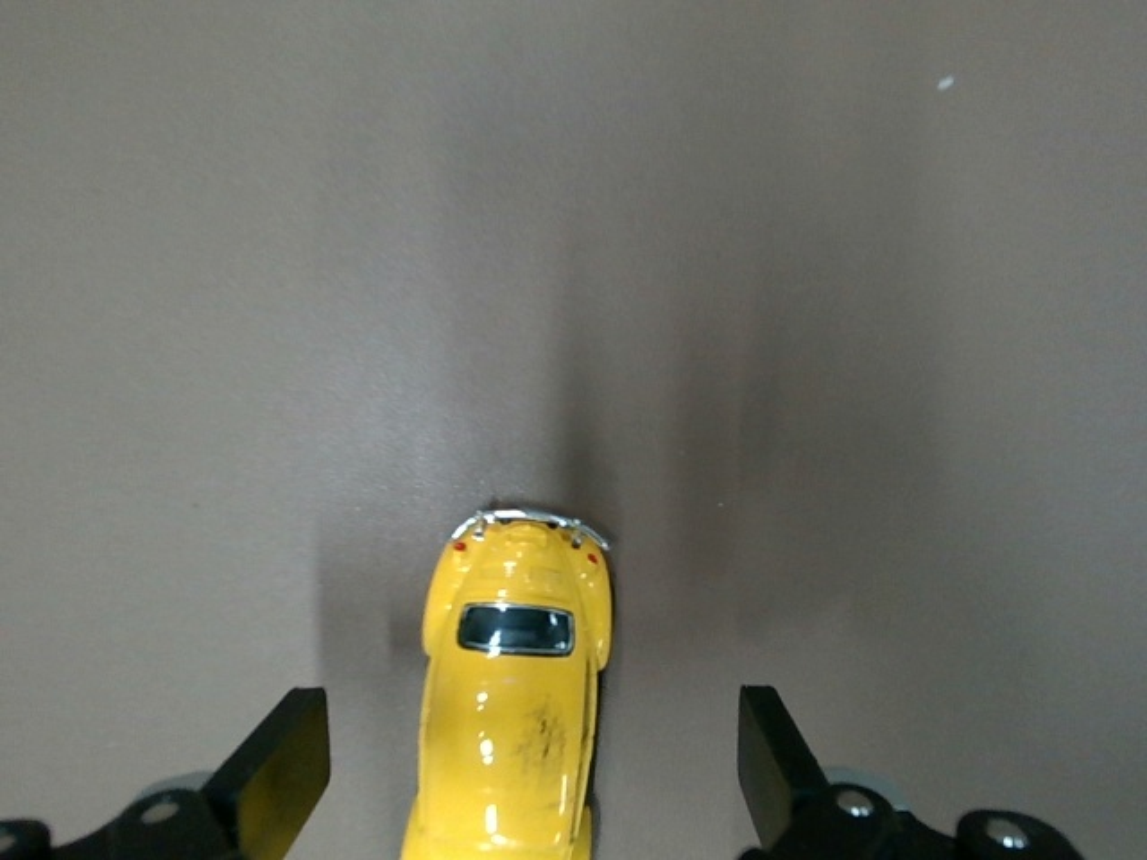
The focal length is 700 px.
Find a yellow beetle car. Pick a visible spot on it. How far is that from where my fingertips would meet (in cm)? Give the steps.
Where the fingertips would meet: pixel (535, 700), depth ≈ 16.4 cm
Yellow beetle car: pixel (520, 604), depth ≈ 15.1 cm
Forward = object depth − fingertip depth = 15.1 − 16.4 = -1.3 cm
Right of the fingertips ≈ -0.2 cm
Down from the fingertips ≈ -2.6 cm
Distance = √(forward² + right² + down²) = √((-1.3)² + (-0.2)² + (-2.6)²) = 2.9 cm
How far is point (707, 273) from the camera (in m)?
0.175
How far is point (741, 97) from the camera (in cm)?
17.3
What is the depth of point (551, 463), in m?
0.177
